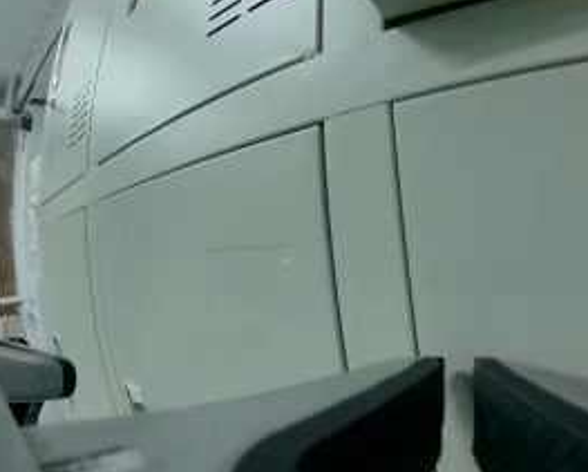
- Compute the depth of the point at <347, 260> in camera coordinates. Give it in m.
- Estimated at 0.130 m.
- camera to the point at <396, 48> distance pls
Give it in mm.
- It's about 110 mm away.
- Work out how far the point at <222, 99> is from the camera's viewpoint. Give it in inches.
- Maybe 7.2 in.
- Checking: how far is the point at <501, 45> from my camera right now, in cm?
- Estimated at 8.3 cm.
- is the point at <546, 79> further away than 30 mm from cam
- yes
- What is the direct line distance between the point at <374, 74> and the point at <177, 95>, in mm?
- Best guess: 145 mm.
